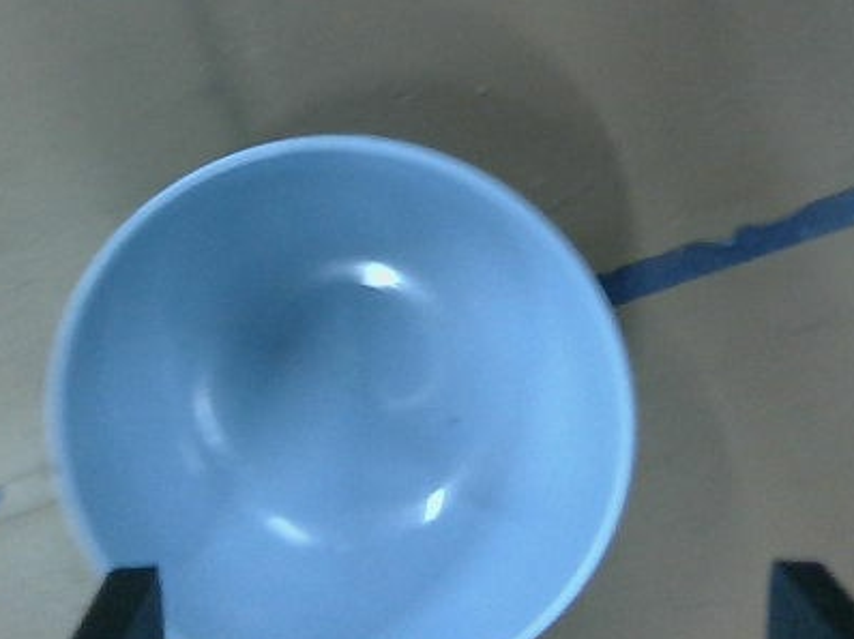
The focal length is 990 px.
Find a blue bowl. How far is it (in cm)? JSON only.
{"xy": [337, 404], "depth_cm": 27.7}
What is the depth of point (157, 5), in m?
0.275
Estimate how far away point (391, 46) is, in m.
0.276
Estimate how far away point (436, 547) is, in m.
0.268
